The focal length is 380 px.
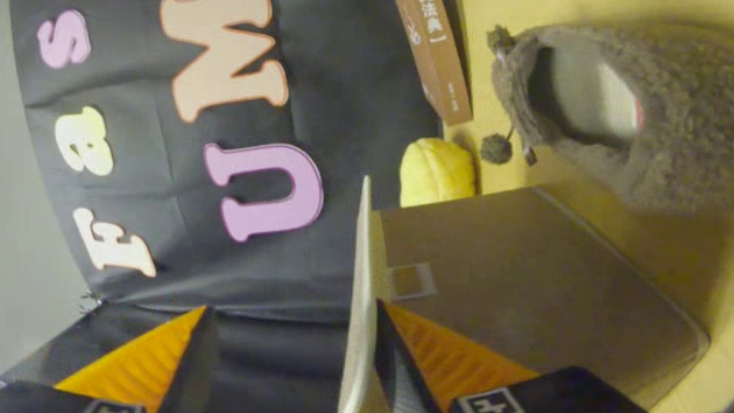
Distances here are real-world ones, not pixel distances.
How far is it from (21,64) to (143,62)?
61.3 cm

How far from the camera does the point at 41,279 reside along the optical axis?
43.86 inches

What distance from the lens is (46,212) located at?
44.82 inches

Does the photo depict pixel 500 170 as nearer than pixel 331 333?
Yes

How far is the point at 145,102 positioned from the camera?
916mm

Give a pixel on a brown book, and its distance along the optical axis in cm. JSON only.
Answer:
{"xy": [432, 36], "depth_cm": 46.8}

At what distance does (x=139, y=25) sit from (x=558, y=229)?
1116mm

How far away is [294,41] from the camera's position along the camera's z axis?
2.761 feet

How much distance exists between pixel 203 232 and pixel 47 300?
881 mm

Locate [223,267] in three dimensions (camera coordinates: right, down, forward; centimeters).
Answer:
(-44.9, 23.4, 114.7)

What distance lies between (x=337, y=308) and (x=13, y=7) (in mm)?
1720

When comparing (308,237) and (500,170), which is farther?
(308,237)

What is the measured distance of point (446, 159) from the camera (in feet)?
1.740

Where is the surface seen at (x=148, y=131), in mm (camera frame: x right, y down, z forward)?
(-629, -241, 956)

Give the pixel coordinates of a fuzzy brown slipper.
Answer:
[647, 117]

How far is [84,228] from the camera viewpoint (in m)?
1.155

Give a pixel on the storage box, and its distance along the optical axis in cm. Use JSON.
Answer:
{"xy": [542, 287], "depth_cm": 19.8}

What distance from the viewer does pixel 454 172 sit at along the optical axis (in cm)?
52.4

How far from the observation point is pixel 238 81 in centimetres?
88.8
